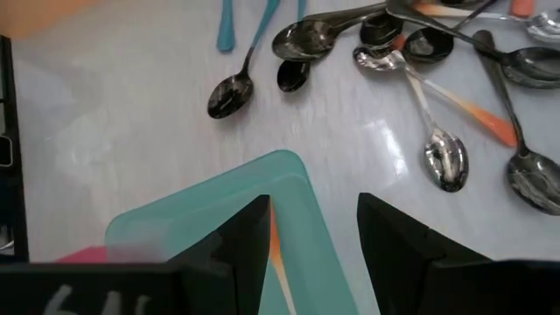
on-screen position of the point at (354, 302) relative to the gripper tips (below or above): below
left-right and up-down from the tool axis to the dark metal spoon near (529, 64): 20.6 centimetres to the right; 4.7 centimetres up
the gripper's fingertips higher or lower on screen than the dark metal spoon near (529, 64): lower
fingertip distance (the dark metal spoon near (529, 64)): 26.9 centimetres
